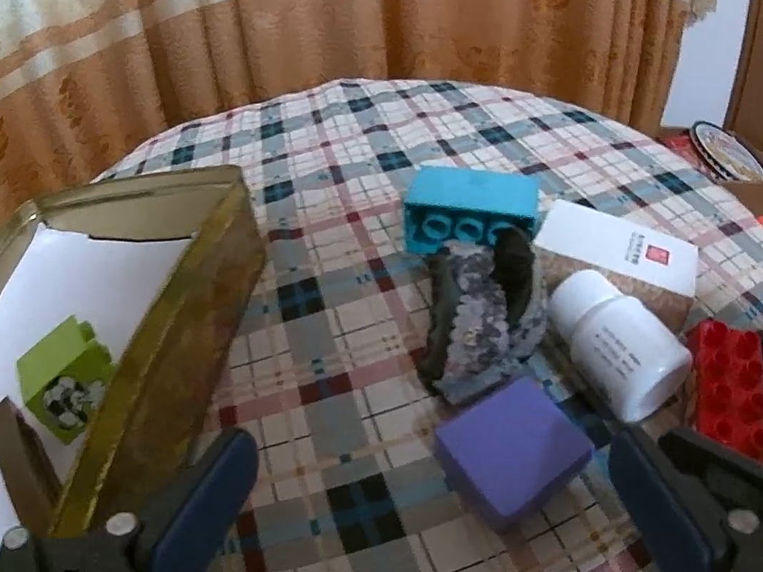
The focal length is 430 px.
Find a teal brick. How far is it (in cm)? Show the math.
Position in the image: (474, 210)
Opposite edges: (402, 210), (539, 214)
Span in pixels = √((539 - 402)² + (214 - 210)²) = 137 px
Physical span ≈ 6.4 cm
Depth = focal length · physical span / span in pixels = 430 · 6.4 / 137 = 20.1 cm
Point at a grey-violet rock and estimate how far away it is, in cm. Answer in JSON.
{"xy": [481, 320], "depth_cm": 14.9}
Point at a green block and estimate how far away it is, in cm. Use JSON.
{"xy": [66, 384], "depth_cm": 12.2}
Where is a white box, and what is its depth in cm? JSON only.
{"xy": [619, 249], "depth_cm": 17.8}
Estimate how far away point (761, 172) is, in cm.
82.2
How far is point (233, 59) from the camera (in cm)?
46.0
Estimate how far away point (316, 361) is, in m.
0.175
